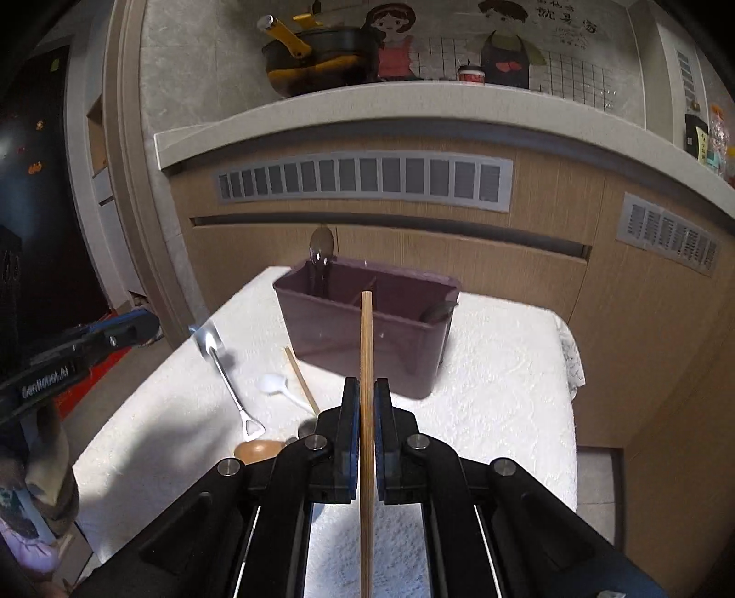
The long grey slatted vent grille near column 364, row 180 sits 42.3 centimetres from the camera.
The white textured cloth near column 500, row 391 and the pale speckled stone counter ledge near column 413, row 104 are 38.6 centimetres apart.
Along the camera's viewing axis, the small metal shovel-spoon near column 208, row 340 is 30.9 centimetres out.
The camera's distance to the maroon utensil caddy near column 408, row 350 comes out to 25.7 centimetres.
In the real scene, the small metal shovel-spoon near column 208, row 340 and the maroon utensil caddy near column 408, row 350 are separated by 23.8 centimetres, point to point.
